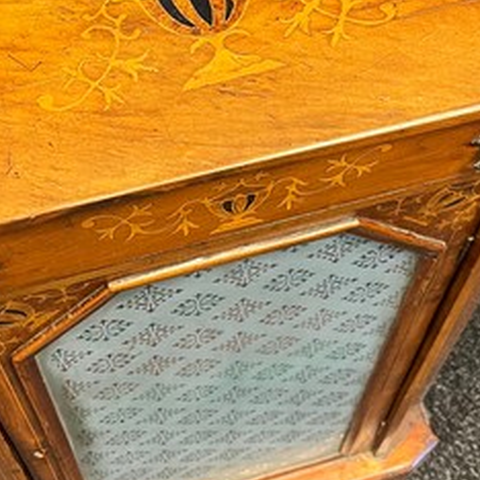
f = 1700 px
The patterned glass at column 222, row 370 to the floral marquetry inlay at column 200, row 5, how far (inches)? No need to be exact.
16 inches

The patterned glass — depth (inches)? No need to be exact.
56 inches

